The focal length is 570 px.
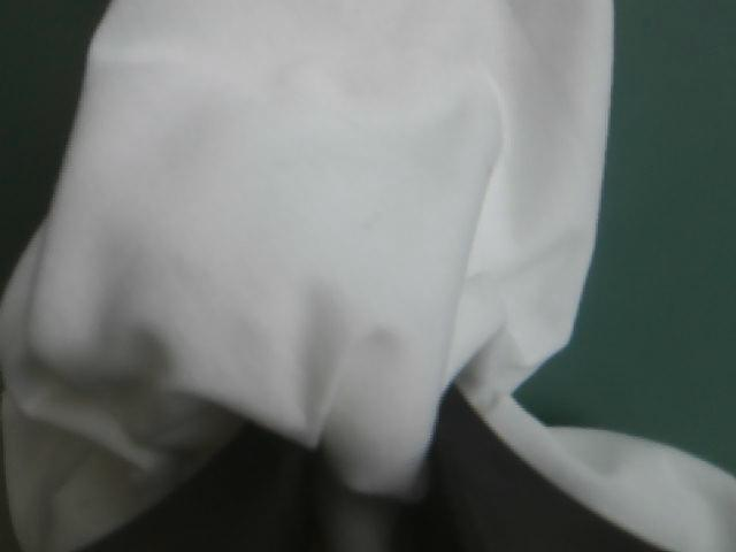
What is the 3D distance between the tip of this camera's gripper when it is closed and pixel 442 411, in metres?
0.030

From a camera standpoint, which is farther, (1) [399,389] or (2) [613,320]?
(2) [613,320]

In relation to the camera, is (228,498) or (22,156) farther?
(22,156)

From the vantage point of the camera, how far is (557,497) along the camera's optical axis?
7.0 cm

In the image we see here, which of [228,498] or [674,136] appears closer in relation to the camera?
[228,498]

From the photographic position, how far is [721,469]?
132 millimetres

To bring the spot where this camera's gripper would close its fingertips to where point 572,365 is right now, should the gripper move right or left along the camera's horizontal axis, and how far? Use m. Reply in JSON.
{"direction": "right", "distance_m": 0.046}

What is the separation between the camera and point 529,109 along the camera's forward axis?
12.2cm

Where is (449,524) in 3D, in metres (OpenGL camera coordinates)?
(0.011, -0.034, -0.070)

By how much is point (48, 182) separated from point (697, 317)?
0.148 meters

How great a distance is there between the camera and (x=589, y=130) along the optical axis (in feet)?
0.416

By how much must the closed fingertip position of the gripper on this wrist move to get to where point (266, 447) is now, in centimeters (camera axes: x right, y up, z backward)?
(-1.6, 0.3, 3.8)

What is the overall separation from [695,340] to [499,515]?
9.4 cm

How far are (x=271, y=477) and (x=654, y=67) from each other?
129mm

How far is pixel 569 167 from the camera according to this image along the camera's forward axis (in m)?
0.124

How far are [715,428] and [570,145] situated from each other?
7.4cm

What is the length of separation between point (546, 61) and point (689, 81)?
0.043m

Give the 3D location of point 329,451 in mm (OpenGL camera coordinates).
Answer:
(-5, -30, -85)

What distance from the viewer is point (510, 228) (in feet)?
0.390

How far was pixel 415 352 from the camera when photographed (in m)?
0.084

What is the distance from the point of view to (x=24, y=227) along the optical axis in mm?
118

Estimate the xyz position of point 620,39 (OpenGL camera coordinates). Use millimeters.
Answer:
(62, 51, -140)

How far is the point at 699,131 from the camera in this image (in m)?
0.140

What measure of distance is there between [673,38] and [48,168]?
0.483 feet
